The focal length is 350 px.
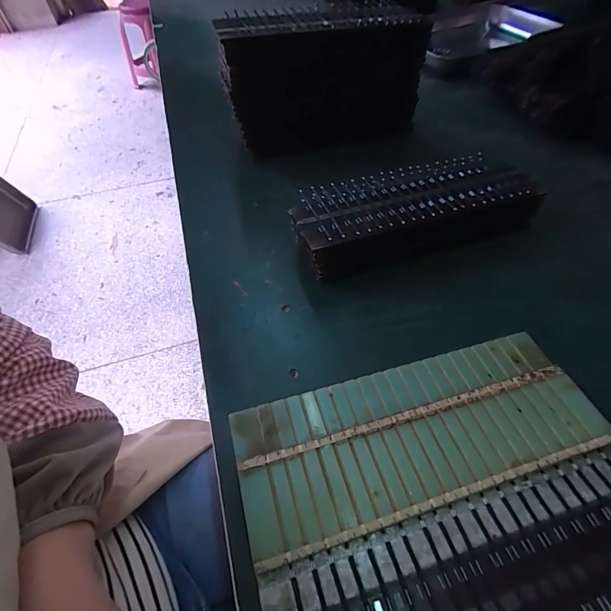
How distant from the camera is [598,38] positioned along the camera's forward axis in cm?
46.4

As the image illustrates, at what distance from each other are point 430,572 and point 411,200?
30.7 centimetres

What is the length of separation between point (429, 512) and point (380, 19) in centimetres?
52.3

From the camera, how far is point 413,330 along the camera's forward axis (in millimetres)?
316

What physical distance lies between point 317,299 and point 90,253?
146.9 cm

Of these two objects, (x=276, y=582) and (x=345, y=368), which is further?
(x=345, y=368)

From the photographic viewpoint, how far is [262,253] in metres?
0.38

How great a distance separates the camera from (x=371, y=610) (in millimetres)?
195

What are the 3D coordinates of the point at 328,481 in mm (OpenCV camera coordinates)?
(16, 119, 232)

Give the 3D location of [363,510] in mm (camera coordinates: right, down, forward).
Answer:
(37, 131, 221)

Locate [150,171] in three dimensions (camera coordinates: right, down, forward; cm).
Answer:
(-83.0, -72.0, 185.1)

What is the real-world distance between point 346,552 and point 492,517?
97 mm

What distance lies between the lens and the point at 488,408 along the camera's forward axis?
263mm

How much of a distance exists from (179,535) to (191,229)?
0.32 metres

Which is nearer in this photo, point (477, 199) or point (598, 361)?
point (598, 361)

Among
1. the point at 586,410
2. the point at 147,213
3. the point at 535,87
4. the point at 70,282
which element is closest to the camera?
the point at 586,410

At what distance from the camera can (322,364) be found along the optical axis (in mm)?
296

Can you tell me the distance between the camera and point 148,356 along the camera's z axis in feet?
3.79

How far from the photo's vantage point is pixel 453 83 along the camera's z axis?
66.0 cm

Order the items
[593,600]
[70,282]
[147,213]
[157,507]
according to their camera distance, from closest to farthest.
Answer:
[593,600], [157,507], [70,282], [147,213]

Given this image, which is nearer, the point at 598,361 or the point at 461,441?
the point at 461,441

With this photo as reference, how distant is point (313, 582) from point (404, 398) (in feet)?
0.44

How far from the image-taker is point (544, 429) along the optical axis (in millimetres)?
253
